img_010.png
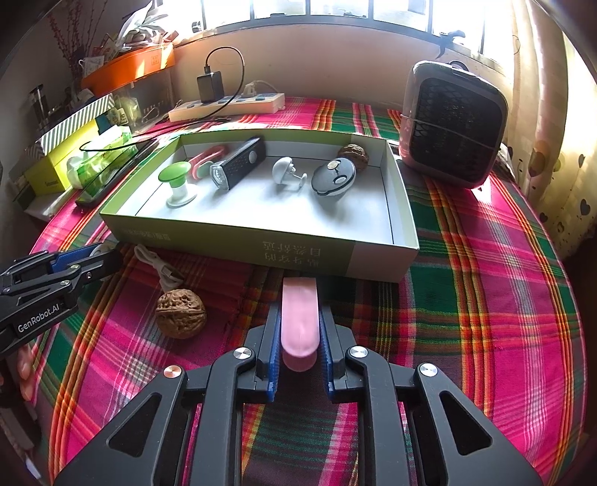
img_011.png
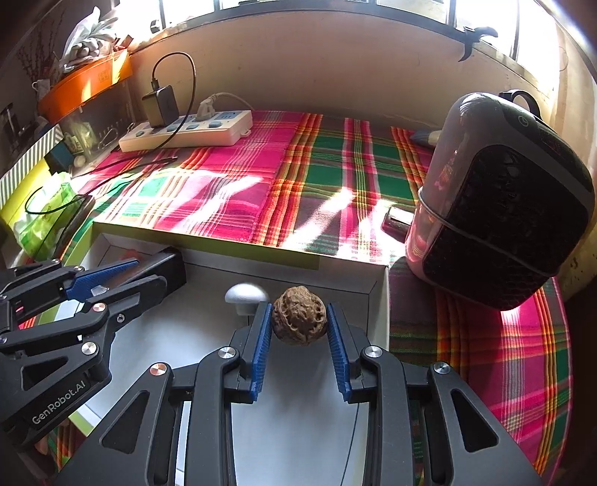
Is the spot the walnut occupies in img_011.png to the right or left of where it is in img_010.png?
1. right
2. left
1. right
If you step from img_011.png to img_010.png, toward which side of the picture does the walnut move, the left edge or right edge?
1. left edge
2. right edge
1. left edge
